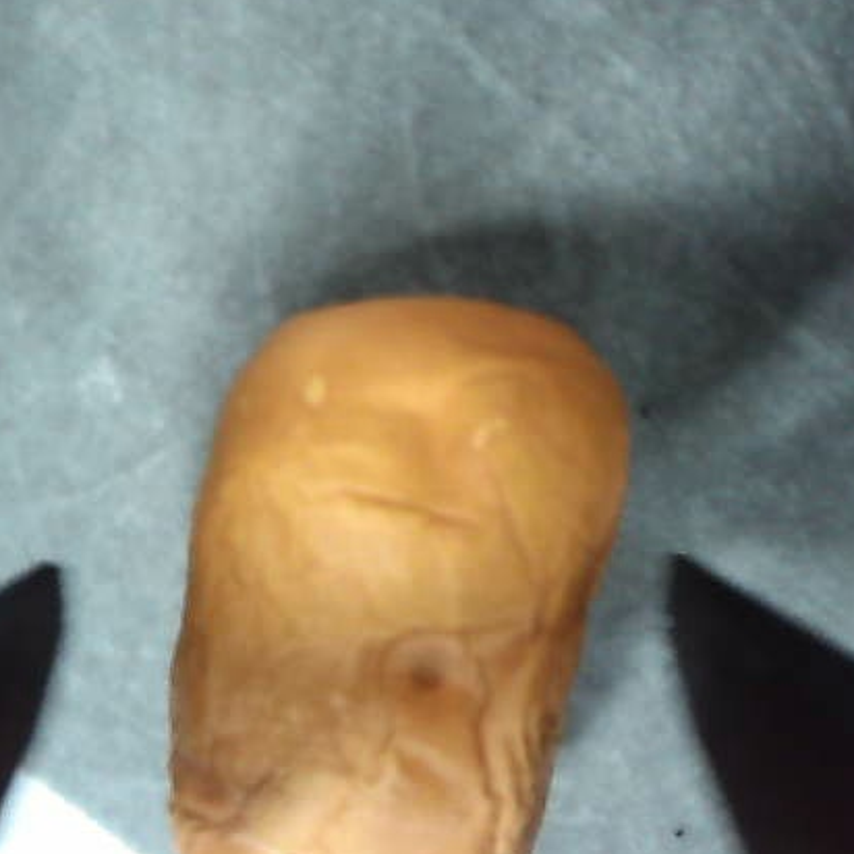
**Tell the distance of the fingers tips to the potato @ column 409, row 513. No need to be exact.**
approx 4 centimeters

